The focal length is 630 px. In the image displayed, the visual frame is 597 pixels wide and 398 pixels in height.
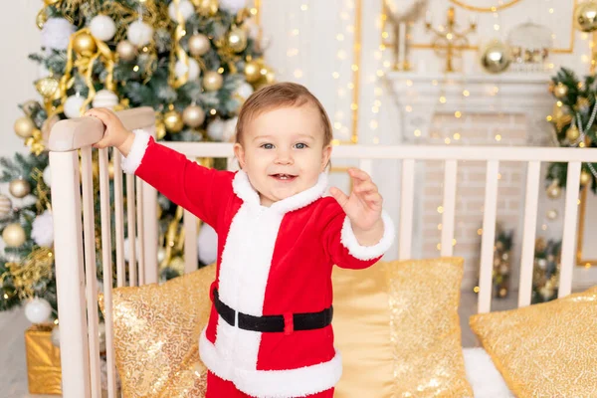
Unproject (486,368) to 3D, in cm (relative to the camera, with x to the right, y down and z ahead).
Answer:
(42, 38, 142)

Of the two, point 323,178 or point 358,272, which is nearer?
point 323,178

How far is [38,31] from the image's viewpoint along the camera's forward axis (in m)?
2.65

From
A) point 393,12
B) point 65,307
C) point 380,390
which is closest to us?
point 65,307

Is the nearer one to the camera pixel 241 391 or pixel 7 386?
pixel 241 391

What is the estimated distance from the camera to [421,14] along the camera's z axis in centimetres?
274

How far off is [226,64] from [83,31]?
1.58 feet

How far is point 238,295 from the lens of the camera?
1.02 meters

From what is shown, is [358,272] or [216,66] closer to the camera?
[358,272]

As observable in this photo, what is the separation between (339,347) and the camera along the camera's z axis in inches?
52.6

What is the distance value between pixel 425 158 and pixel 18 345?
1632 millimetres

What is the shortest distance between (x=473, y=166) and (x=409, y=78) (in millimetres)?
537

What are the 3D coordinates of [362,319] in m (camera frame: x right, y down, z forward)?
(0.14, 0.26, 1.37)

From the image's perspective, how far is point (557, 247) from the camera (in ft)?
9.18

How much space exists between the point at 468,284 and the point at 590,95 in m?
1.02

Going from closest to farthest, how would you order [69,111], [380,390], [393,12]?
[380,390], [69,111], [393,12]

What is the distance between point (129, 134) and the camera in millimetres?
1089

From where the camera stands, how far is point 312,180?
1.01 metres

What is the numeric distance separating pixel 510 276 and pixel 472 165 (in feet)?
1.78

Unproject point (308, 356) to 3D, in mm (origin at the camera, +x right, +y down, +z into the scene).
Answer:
(17, 255, 1021)

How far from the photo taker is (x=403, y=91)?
2.74 metres

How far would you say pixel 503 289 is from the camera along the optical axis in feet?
9.39

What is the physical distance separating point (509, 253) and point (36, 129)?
2.06 meters
